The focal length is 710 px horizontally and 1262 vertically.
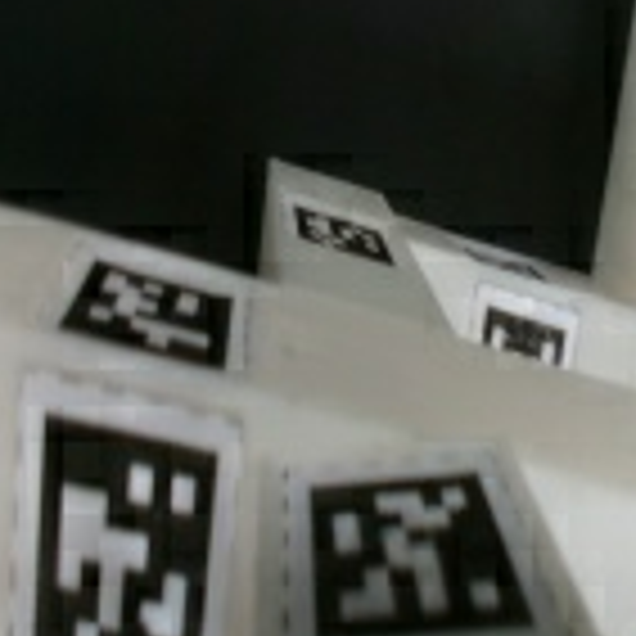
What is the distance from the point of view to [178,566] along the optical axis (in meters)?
0.096

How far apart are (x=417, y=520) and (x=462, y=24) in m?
0.120

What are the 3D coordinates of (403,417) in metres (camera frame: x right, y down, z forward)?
(0.012, 0.008, 0.097)

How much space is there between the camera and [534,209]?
196 mm

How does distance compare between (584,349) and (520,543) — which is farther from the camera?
(584,349)

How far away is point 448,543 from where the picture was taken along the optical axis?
77mm

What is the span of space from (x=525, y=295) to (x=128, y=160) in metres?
0.102

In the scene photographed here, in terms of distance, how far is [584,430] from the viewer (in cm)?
10.7

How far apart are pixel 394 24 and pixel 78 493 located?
11.6cm

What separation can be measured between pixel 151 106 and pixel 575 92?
112 mm

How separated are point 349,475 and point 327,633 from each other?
22 millimetres

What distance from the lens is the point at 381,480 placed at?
0.087 metres

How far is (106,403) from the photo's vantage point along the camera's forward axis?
0.301ft

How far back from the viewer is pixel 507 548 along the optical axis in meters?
0.076

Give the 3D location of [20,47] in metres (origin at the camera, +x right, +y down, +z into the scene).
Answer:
(-0.072, -0.037, 0.179)

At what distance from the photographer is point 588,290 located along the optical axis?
18.0cm

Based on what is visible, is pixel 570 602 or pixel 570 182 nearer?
pixel 570 602

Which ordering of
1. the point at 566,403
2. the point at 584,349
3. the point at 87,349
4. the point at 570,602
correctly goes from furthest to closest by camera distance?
the point at 584,349, the point at 566,403, the point at 87,349, the point at 570,602

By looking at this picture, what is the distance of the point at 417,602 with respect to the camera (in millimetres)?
70

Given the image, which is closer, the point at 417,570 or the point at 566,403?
the point at 417,570

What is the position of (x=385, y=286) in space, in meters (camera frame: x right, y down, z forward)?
(0.013, -0.003, 0.139)

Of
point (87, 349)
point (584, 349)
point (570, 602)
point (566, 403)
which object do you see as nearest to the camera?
point (570, 602)
